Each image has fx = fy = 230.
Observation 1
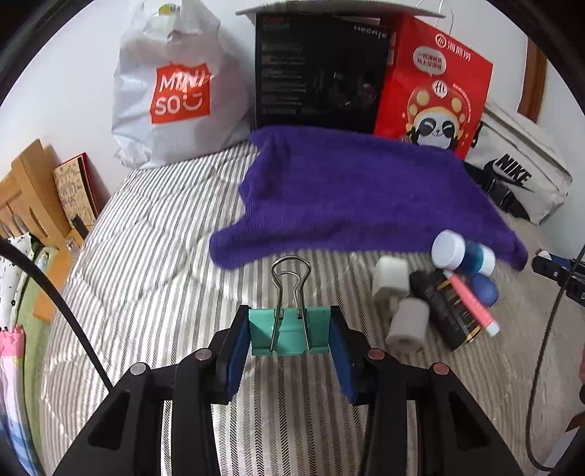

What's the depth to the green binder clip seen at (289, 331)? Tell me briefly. Around 10.6 cm.
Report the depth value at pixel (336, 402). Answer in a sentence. It's 12.3 cm away.
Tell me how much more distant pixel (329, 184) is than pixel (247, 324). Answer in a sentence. My estimate is 15.6 cm.
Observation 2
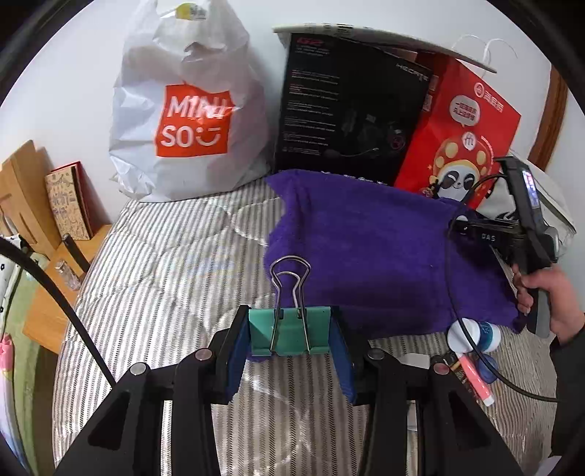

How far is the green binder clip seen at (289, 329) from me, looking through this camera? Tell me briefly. 10.6 cm from the camera.
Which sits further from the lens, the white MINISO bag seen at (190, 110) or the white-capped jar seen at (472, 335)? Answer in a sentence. The farther one is the white MINISO bag.
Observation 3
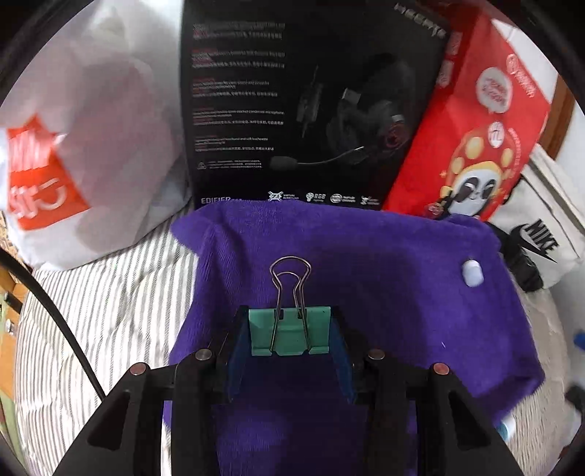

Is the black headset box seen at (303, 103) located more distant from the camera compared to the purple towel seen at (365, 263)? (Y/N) N
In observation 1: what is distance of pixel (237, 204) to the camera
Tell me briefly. About 24.4 cm from the camera.
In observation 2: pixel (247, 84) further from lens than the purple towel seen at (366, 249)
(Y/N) N
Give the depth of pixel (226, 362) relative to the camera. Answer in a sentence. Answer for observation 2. The camera is 7.3 cm from pixel (226, 362).
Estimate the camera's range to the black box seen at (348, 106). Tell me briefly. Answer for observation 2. 25.0 cm.
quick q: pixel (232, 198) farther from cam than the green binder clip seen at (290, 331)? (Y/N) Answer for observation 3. Y
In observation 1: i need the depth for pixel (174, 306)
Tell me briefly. 16.3 cm, roughly.
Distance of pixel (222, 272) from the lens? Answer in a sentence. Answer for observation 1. The depth is 18.6 cm.
